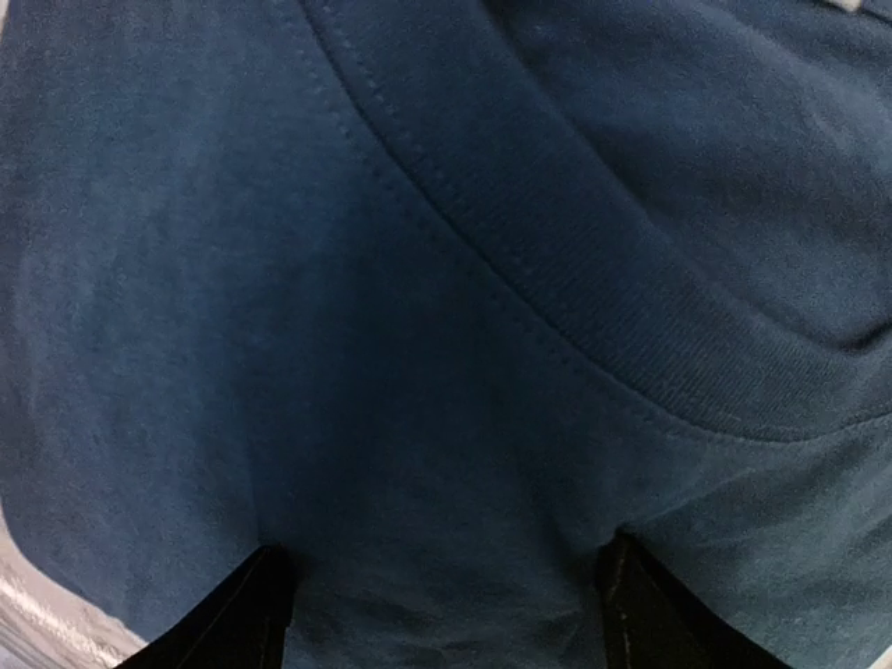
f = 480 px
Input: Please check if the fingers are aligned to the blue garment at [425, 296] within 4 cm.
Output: nope
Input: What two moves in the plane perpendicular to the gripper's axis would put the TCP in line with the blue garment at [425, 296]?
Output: 0.2 cm to the left, then 5.9 cm up
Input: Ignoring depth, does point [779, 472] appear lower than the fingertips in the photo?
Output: nope
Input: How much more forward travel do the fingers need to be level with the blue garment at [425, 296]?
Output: 1.1 cm
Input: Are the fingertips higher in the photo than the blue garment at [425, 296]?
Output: nope
